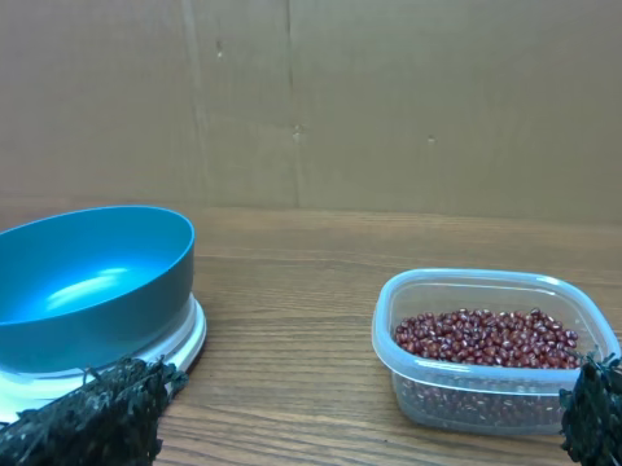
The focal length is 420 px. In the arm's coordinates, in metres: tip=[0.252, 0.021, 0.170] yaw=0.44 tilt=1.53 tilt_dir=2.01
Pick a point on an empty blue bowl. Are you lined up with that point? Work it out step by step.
Empty blue bowl: pixel (78, 288)
Where the gripper would land if it went straight down: below the picture
Gap right in the picture ≈ -0.260 m
Gap up in the picture ≈ 0.234 m
Picture right, in the arm's axes = (cos(yaw), sin(yaw)) = (cos(0.44), sin(0.44)) = (0.905, 0.426)
Picture up, in the arm's axes = (-sin(yaw), cos(yaw)) = (-0.426, 0.905)
Move = gap right × picture right + gap up × picture up = -0.260 × (0.905, 0.426) + 0.234 × (-0.426, 0.905) = (-0.335, 0.101) m
Target = tip + move = (0.252, 0.021) + (-0.335, 0.101) = (-0.083, 0.122) m
Distance to move = √((-0.335)² + 0.101²) = 0.350 m
Lined up (within 0.02 m)? 0.350 ≥ 0.02, so no
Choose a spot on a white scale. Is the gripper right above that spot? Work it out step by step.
White scale: pixel (183, 339)
Where the gripper would land if it went straight down: below the picture
Gap right in the picture ≈ -0.152 m
Gap up in the picture ≈ 0.190 m
Picture right, in the arm's axes = (cos(yaw), sin(yaw)) = (cos(0.44), sin(0.44)) = (0.905, 0.426)
Picture up, in the arm's axes = (-sin(yaw), cos(yaw)) = (-0.426, 0.905)
Move = gap right × picture right + gap up × picture up = -0.152 × (0.905, 0.426) + 0.190 × (-0.426, 0.905) = (-0.218, 0.107) m
Target = tip + move = (0.252, 0.021) + (-0.218, 0.107) = (0.034, 0.128) m
Distance to move = √((-0.218)² + 0.107²) = 0.243 m
Lined up (within 0.02 m)? 0.243 ≥ 0.02, so no
